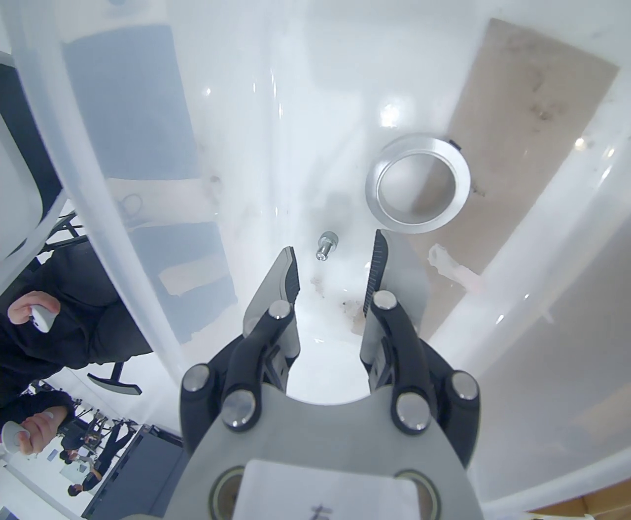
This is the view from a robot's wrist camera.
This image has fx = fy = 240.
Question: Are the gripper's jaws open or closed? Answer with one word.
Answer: Open

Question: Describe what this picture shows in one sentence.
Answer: A two-jawed gripper reaches into a white, shiny container holding a small metal piece and a silver ring, with people visible outside it on the left.

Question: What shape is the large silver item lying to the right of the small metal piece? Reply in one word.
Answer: Ring

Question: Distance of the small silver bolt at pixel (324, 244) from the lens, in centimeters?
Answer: 15.3cm

